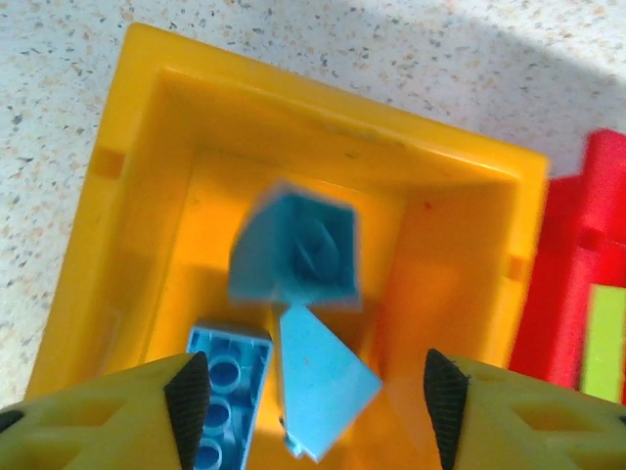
Q1. Less than 14cm between the lens and the yellow-orange bin at 147,166? Yes or no?
A1. yes

Q2. Less than 5cm between the lens and the blurred block at 298,250? Yes or no?
A2. no

Q3. Less than 30cm between the lens and the studded brick at 227,377? Yes or no?
A3. yes

Q4. Less than 7.1cm between the lens and the point at 399,394? Yes or no?
A4. no

Q5. Less than 3.7cm between the lens and the yellow bin at 127,176? Yes or no?
A5. no

Q6. Less than 10cm between the lens and the point at 72,126? Yes or no?
A6. no

